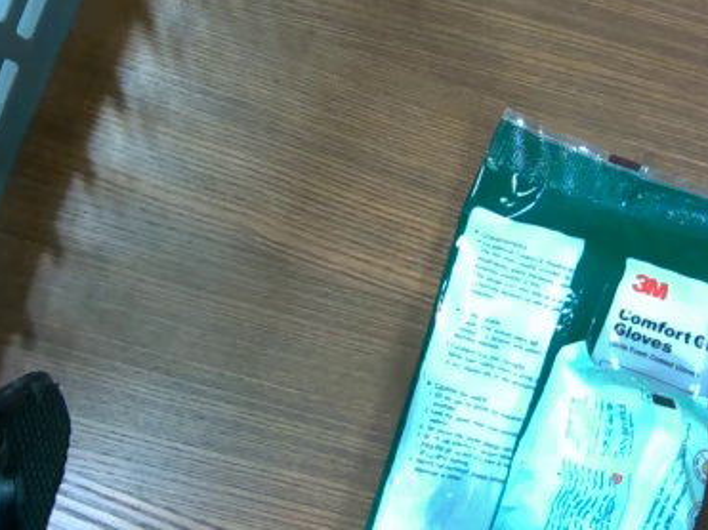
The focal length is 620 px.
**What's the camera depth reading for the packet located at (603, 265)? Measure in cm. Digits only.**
27.1

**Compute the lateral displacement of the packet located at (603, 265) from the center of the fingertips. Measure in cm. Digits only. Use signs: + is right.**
9.3

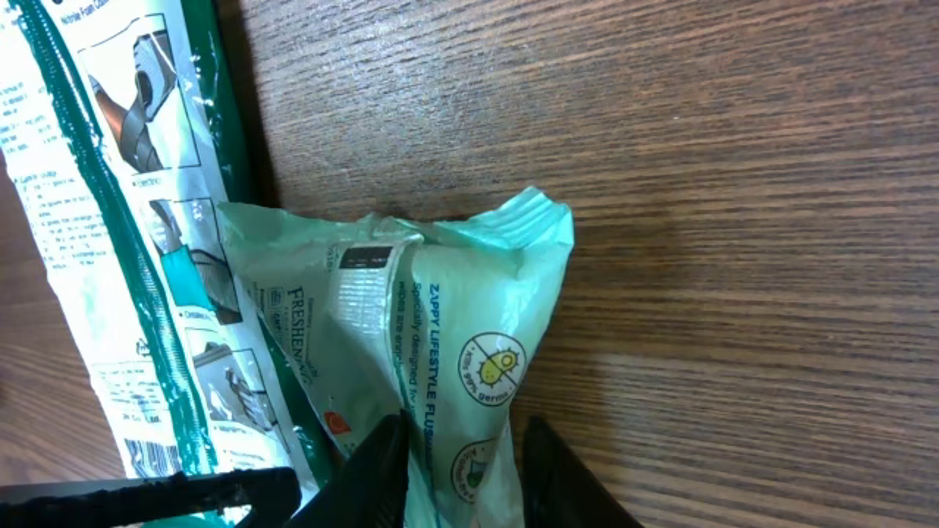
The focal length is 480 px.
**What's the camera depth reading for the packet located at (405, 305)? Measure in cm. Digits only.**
8.3

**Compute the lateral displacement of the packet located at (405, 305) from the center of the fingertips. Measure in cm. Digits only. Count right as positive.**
-1.0

